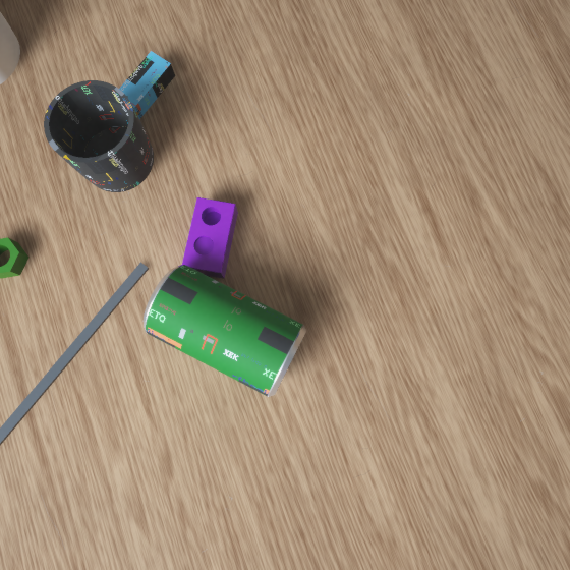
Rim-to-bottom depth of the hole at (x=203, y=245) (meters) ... 0.004m
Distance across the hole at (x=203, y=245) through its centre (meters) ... 0.018m
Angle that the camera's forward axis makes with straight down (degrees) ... 11 deg
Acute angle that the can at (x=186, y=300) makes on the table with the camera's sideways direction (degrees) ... 27 deg
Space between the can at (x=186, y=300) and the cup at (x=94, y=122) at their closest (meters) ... 0.101m
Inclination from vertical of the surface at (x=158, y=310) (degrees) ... 68 deg
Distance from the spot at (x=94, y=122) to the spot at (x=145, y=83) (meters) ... 0.062m
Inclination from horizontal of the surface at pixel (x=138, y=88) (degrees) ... 0 deg
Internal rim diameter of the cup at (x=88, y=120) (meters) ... 0.066m
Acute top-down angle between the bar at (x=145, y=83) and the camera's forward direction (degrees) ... 35 deg
